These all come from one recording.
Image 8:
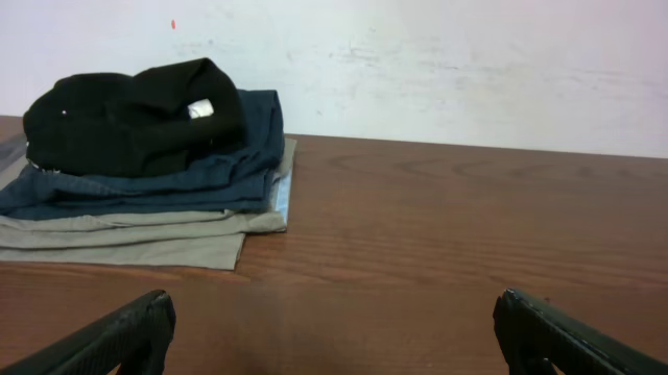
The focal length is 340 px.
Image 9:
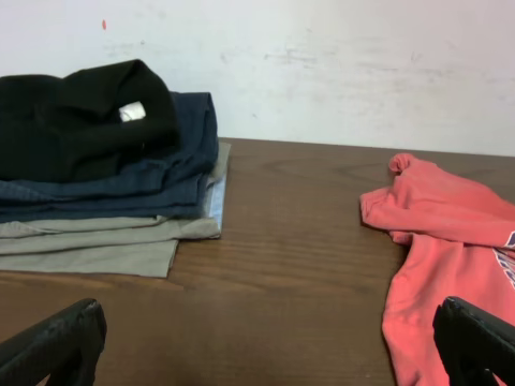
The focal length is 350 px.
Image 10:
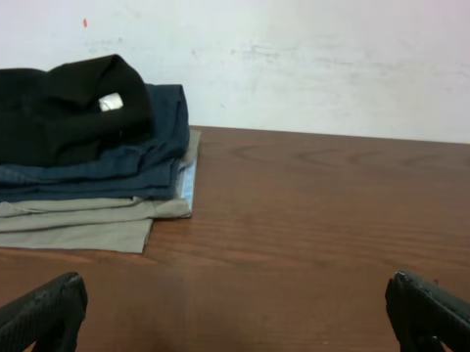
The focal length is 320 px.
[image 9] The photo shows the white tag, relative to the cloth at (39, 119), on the right.
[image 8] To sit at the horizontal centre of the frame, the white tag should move right.
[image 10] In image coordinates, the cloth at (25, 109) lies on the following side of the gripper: left.
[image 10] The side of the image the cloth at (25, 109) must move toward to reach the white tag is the right.
